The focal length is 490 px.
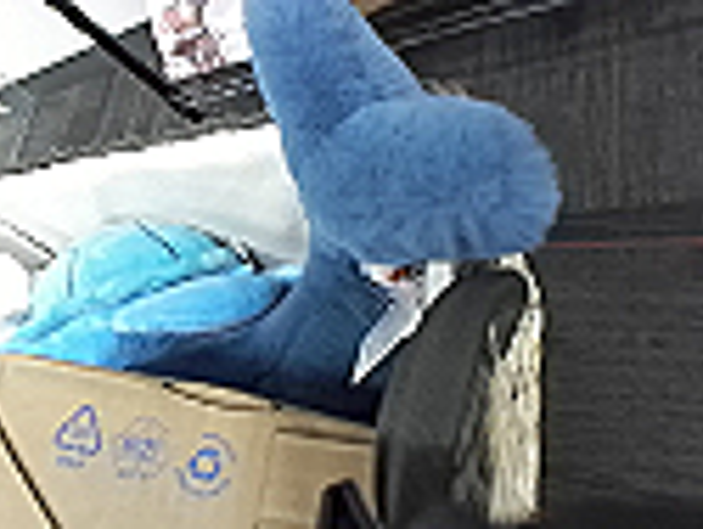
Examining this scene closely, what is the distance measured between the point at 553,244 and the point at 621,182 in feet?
0.359

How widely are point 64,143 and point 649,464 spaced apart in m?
1.540

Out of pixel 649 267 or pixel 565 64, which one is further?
pixel 565 64

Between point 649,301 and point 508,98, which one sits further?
point 508,98

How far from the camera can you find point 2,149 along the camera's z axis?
5.123 ft

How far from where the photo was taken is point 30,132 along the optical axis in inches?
59.55

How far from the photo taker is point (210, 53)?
2.447 ft

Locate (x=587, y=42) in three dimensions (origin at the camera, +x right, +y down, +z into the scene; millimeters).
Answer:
(336, -320, 754)

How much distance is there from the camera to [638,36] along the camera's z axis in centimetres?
72.3

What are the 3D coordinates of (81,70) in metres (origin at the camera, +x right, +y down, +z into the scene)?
(-0.807, -0.583, 1.385)

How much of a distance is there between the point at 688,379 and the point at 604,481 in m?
0.142

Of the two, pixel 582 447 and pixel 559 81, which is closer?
pixel 582 447

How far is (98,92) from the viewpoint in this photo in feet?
4.531

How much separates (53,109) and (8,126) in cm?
27.1

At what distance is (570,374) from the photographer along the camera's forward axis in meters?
0.623

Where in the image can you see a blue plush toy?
(396, 154)

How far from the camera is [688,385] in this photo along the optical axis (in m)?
0.571

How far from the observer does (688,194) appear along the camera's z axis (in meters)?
0.632

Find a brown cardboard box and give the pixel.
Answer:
(154,441)
